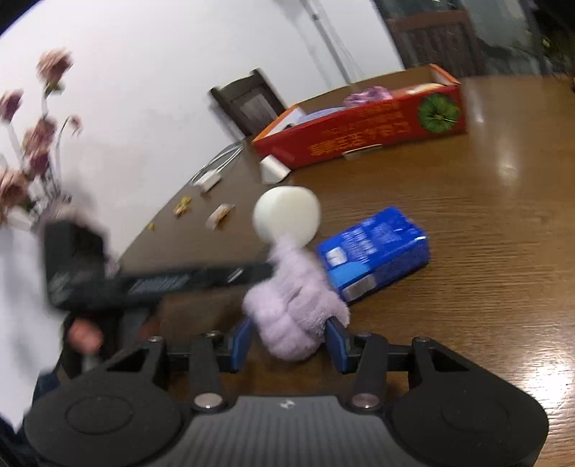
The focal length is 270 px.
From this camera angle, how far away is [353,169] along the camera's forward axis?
0.333 metres

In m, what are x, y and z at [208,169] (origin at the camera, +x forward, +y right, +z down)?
(0.792, -0.255, -0.288)

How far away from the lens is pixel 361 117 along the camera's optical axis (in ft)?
1.029

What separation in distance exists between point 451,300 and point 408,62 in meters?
2.035

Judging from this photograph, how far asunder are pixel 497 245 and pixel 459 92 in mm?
221

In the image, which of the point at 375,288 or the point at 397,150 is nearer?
the point at 375,288

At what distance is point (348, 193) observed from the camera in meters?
0.297

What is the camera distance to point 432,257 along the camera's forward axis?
181mm

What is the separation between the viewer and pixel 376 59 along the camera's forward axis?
1.407m

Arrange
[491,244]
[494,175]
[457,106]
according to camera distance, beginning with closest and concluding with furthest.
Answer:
[491,244] < [494,175] < [457,106]

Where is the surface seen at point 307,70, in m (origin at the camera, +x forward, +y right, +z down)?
(1.491, 0.126, -1.291)

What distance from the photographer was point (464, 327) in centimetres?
13.4

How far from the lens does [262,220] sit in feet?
0.774

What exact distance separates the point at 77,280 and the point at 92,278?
0.43 inches

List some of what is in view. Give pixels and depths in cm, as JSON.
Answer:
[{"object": "blue soft pack", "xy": [374, 252], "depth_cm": 17.9}, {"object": "cloth", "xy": [295, 309], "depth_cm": 14.4}]

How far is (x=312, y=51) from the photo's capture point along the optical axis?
150.9 centimetres

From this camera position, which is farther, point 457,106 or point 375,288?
point 457,106

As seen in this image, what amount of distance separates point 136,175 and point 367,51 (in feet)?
5.638
